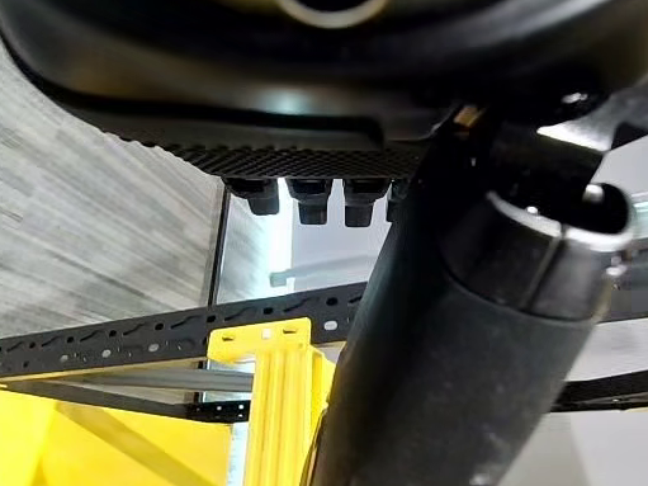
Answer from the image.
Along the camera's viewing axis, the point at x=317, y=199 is 146mm out.
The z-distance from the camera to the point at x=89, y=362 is 398mm.
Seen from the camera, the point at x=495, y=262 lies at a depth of 62mm.
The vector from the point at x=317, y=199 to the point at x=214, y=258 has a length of 1094mm.
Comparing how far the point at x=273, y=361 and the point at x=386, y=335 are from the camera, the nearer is the point at x=386, y=335.
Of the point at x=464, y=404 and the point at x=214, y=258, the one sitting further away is the point at x=214, y=258.
